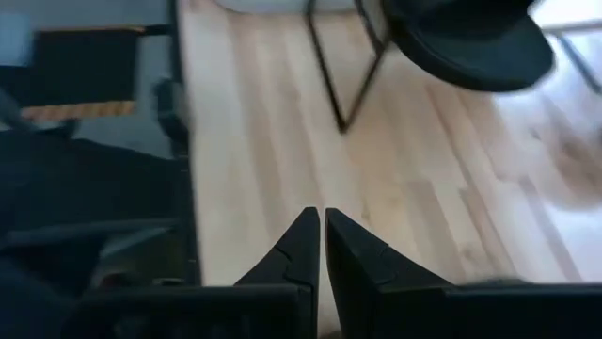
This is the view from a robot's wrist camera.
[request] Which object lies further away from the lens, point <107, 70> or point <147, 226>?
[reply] Point <107, 70>
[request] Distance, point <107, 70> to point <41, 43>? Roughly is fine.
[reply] ~0.10 m
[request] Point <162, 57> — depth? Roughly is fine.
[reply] ~0.41 m
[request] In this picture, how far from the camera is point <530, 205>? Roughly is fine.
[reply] ~0.37 m
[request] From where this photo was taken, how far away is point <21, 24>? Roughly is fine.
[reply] ~0.41 m
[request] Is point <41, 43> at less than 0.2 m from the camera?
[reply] Nope
